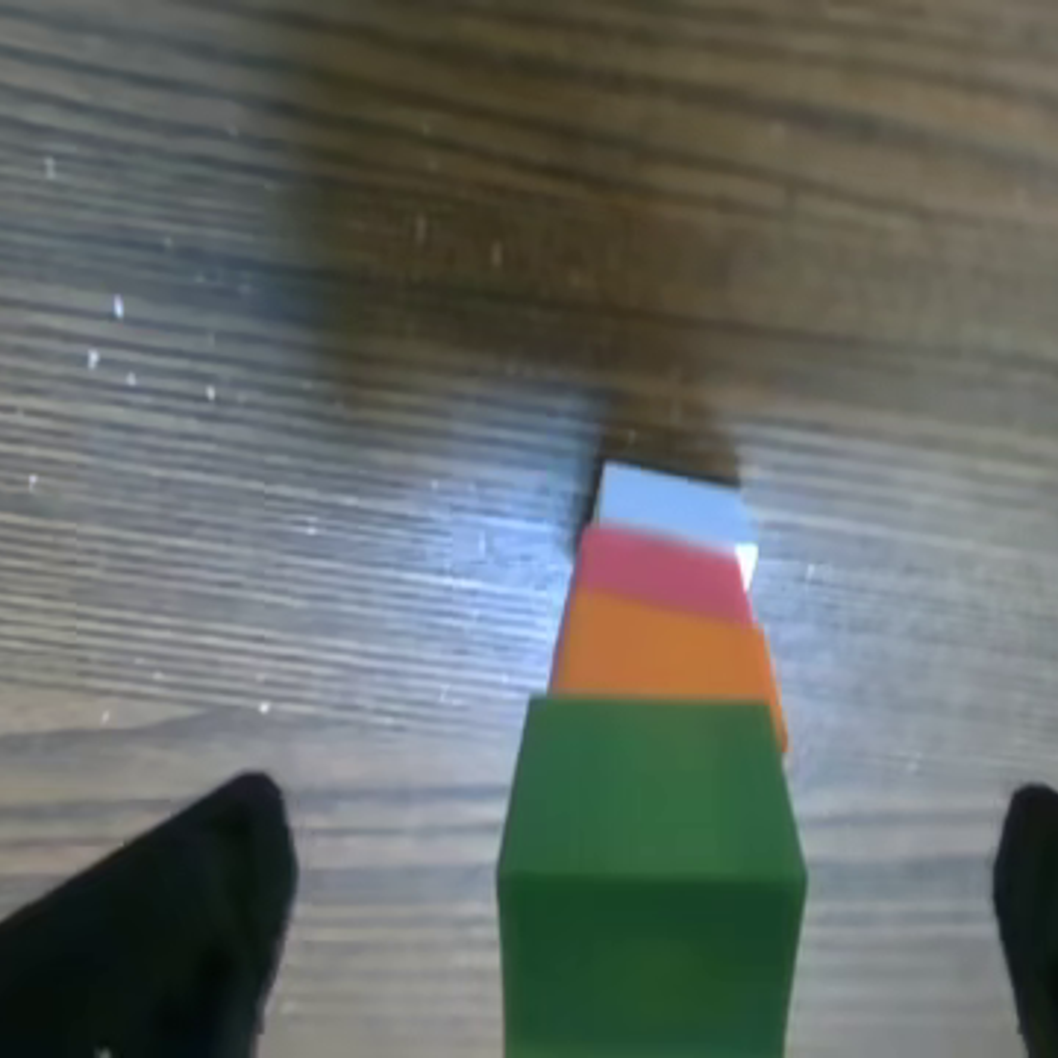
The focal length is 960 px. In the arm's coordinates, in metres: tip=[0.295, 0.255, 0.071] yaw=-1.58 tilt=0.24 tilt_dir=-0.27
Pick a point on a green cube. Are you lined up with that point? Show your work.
Green cube: pixel (650, 877)
Where the gripper would land: (645, 824)
Gap right in the image ~ 0.001 m
Gap up in the image ~ 0.007 m (measured parallel to the ground, though from here the point appears below the landing spot)
Image right, in the arm's axes = (cos(yaw), sin(yaw)) = (cos(-1.58), sin(-1.58)) = (-0.009, -1.000)
Image up, in the arm's axes = (-sin(yaw), cos(yaw)) = (1.000, -0.009)
Move = gap right * image right + gap up * image up = 0.001 * (-0.009, -1.000) + 0.007 * (1.000, -0.009) = (0.007, -0.001) m
Target = tip + move = (0.295, 0.255) + (0.007, -0.001) = (0.302, 0.254) m
Length of the move = sqrt(0.007**2 + (-0.001)**2) = 0.007 m
Lined up (within 0.02 m)? 0.007 < 0.02, so yes
